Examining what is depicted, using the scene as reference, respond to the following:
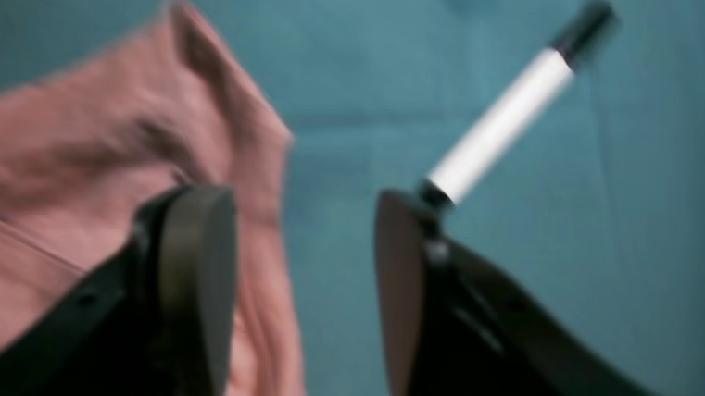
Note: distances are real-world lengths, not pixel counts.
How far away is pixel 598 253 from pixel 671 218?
0.150 feet

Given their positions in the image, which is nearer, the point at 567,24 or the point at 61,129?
the point at 61,129

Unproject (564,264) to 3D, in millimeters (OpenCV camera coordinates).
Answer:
(110, 36, 277)

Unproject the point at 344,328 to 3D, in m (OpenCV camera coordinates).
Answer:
(-0.005, 0.067, 0.254)

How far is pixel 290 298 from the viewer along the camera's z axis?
0.24 metres

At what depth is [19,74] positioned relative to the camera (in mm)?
264

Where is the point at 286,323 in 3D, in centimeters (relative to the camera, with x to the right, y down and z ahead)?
(-3.2, 6.0, 23.7)

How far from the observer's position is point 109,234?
0.23m

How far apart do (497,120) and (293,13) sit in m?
0.13

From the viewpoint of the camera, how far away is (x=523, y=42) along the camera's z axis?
0.992 feet

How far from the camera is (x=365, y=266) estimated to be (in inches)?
10.34

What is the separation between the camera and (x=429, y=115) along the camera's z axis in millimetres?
286

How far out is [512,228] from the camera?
0.28 meters

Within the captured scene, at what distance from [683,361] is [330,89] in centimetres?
23.4

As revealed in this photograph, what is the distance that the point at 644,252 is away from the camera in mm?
285

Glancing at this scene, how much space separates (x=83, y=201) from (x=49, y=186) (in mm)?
16

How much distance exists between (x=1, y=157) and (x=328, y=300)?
0.17 meters

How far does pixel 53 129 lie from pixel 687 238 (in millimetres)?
325

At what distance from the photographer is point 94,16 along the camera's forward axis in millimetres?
276
